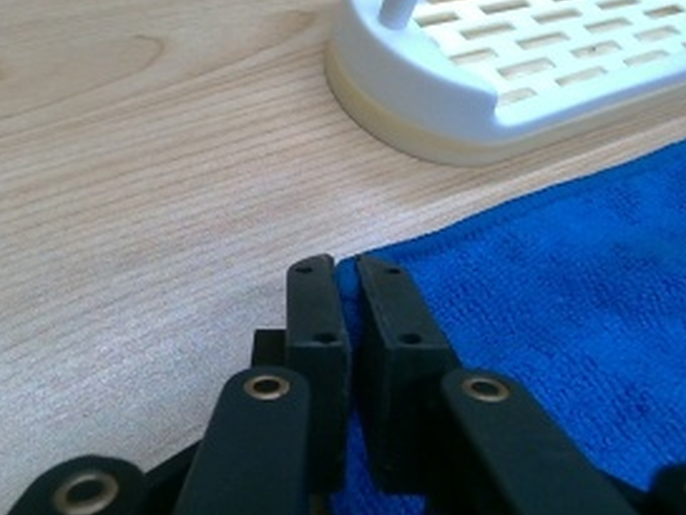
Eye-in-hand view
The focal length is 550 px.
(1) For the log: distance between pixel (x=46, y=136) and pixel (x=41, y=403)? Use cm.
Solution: roughly 6 cm
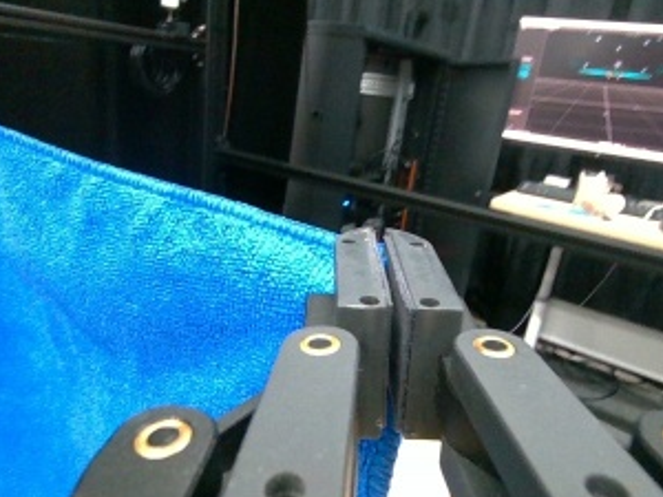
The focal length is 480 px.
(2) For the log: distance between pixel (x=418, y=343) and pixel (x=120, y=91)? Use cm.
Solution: roughly 147 cm
